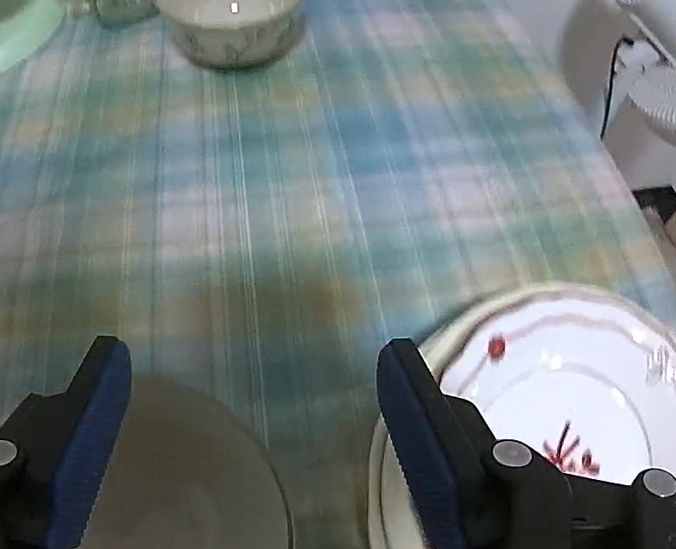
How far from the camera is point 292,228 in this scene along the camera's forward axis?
34.0 centimetres

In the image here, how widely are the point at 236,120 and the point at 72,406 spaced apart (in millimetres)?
331

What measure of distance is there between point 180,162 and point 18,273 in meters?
0.139

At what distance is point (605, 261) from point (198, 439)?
0.295 metres

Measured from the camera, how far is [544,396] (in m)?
0.267

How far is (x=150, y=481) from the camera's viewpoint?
0.612 feet

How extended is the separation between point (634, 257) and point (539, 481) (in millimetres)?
333

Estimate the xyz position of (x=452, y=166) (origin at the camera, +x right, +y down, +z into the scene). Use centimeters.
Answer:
(8.5, -7.7, 37.7)

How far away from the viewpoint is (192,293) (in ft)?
1.024

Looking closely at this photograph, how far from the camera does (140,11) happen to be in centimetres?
43.1

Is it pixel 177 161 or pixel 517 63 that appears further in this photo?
pixel 517 63

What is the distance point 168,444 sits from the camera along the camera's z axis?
190 mm

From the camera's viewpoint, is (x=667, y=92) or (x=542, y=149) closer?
(x=542, y=149)

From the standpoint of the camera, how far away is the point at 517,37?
1.526 ft

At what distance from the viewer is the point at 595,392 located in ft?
0.882

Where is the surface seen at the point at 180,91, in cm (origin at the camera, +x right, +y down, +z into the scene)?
(-12.5, -14.8, 39.7)

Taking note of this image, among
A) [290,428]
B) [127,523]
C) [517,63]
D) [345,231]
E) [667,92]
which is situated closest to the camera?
[127,523]

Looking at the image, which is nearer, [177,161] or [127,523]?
[127,523]

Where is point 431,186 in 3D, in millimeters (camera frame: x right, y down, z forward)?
(66, -60, 365)

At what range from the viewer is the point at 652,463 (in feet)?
0.814

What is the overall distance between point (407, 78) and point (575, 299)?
9.63 inches

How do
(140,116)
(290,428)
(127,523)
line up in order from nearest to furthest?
(127,523) < (290,428) < (140,116)

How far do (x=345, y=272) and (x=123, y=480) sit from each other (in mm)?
185
